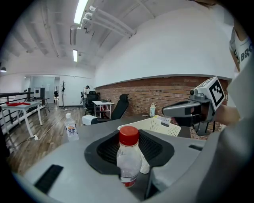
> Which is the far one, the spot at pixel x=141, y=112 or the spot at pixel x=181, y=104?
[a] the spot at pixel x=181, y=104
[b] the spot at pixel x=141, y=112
b
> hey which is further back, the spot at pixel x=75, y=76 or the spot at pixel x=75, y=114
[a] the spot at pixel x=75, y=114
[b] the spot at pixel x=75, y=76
b
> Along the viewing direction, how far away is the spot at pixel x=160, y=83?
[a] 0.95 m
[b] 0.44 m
a
